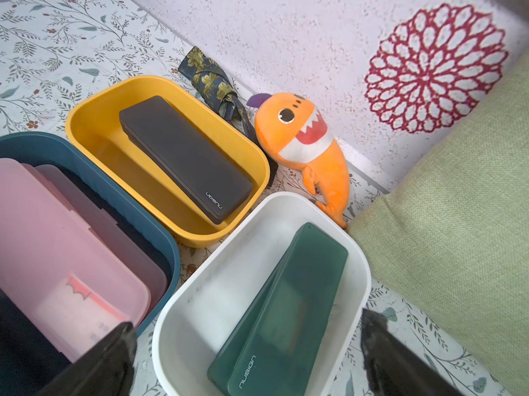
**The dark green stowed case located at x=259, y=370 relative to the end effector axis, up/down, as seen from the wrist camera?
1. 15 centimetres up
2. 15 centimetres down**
2. 15 centimetres down

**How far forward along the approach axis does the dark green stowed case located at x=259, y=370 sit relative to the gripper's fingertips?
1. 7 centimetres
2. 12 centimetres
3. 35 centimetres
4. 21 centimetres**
1. 7 centimetres

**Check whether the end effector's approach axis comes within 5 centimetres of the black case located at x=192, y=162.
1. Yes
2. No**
2. No

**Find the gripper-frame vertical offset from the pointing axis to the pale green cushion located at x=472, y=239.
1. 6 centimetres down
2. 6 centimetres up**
1. 6 centimetres down

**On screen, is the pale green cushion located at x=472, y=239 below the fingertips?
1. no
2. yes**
1. no

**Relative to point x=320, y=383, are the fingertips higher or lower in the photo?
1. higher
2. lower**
1. higher

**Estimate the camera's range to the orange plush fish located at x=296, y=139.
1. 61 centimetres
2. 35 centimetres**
2. 35 centimetres

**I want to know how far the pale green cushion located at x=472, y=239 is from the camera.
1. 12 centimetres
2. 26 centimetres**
2. 26 centimetres

